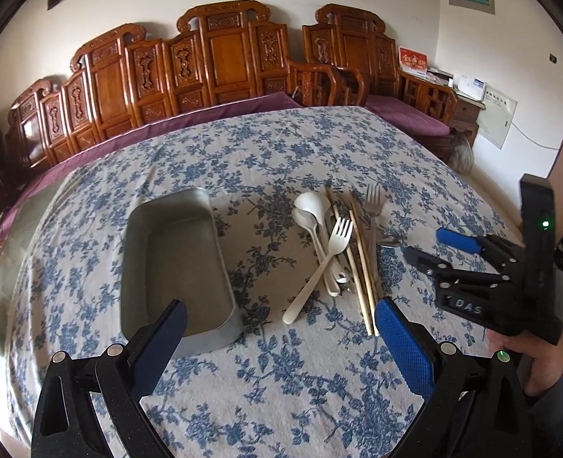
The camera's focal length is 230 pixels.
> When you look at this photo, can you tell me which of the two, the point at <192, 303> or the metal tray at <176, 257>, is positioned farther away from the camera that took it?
The metal tray at <176, 257>.
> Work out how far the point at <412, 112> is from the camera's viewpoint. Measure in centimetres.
About 103.6 centimetres.
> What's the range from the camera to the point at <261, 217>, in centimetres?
About 34.2 centimetres.
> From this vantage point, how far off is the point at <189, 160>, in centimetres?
About 47.2 centimetres.
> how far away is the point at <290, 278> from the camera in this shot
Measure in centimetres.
About 27.0 centimetres.
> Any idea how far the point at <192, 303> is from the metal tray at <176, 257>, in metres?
About 0.076 metres.
